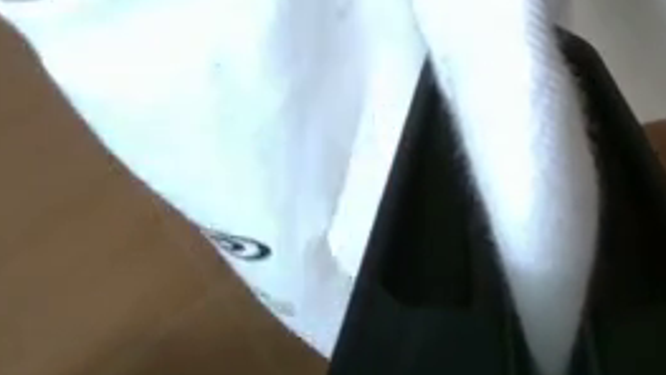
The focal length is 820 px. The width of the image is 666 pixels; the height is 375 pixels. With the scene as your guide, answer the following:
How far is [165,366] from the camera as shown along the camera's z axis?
1225 mm

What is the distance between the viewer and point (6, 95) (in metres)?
1.427

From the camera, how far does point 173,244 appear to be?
1288mm

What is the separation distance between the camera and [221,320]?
4.057ft

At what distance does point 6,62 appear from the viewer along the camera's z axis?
145.1cm
